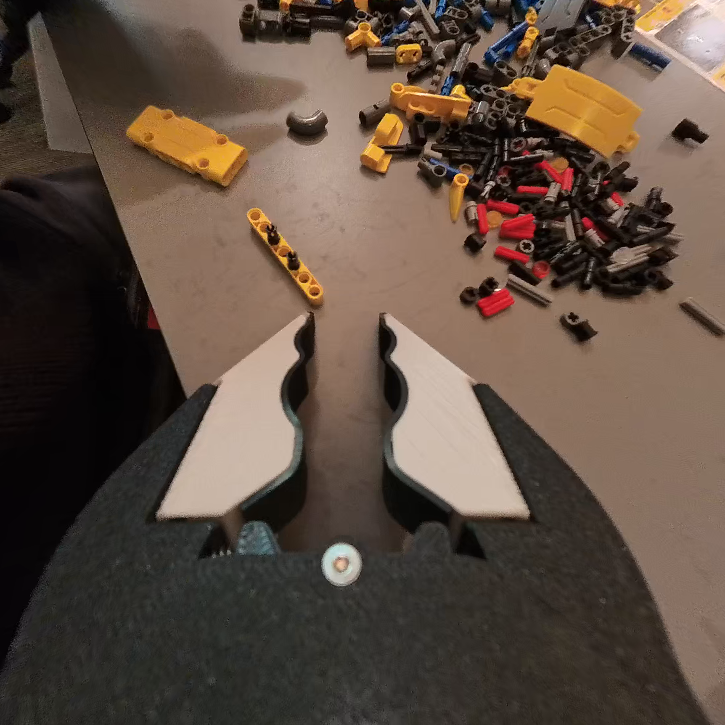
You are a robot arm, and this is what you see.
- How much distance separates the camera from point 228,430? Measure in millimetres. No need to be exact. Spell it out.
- eighty millimetres
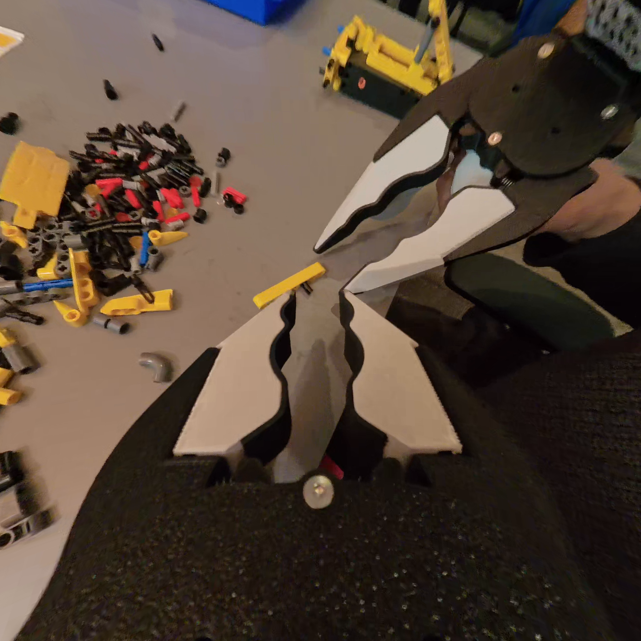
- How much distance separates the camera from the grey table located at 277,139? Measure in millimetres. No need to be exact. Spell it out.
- two hundred forty-one millimetres
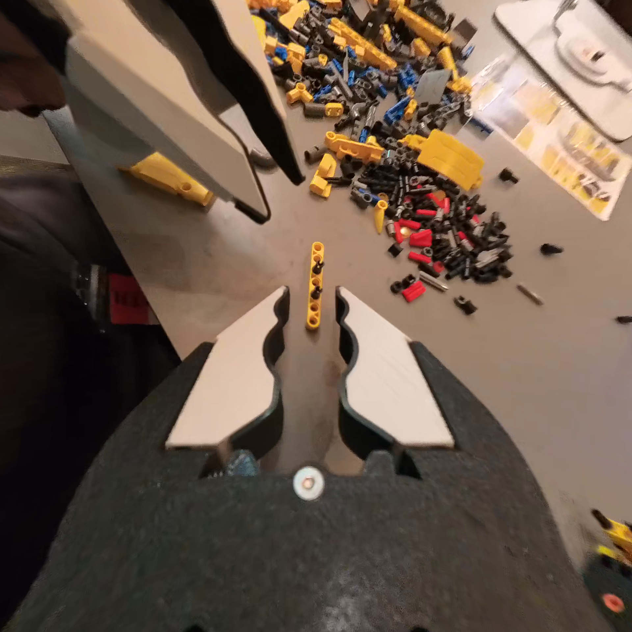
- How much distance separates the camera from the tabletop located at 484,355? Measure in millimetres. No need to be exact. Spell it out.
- one hundred eighty millimetres
